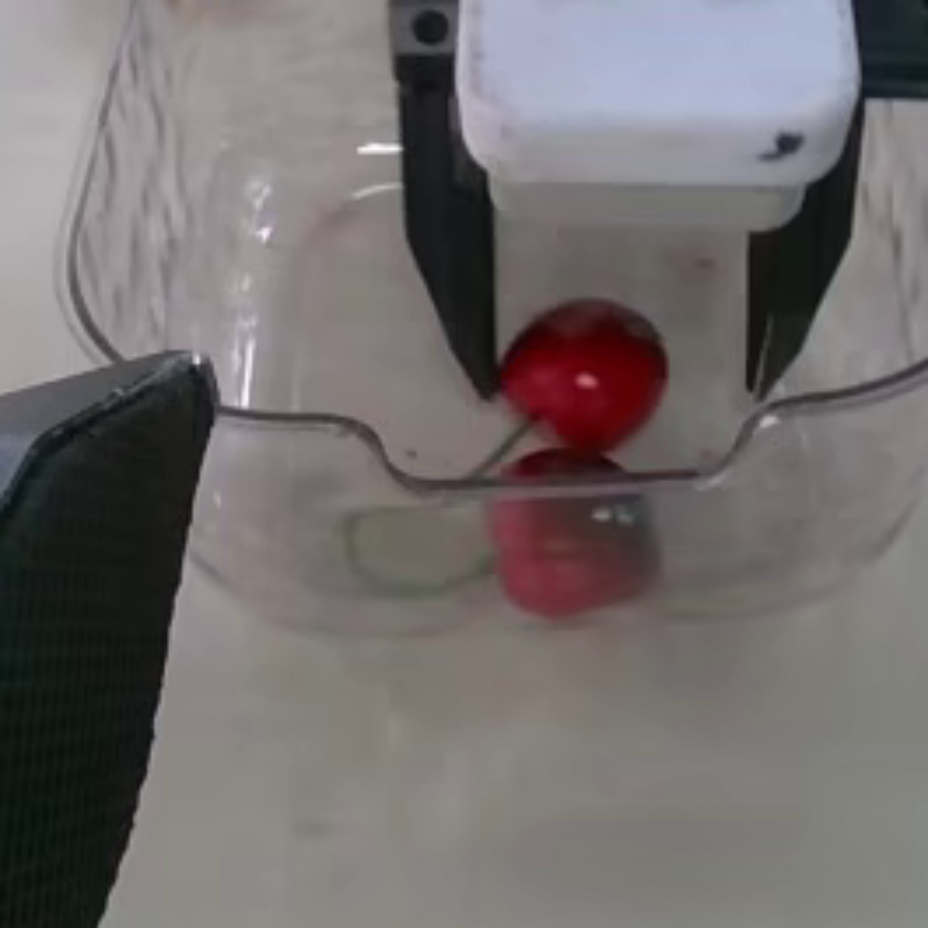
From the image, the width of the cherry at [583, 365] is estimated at 28 millimetres.
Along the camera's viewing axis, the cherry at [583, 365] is 257 millimetres out.
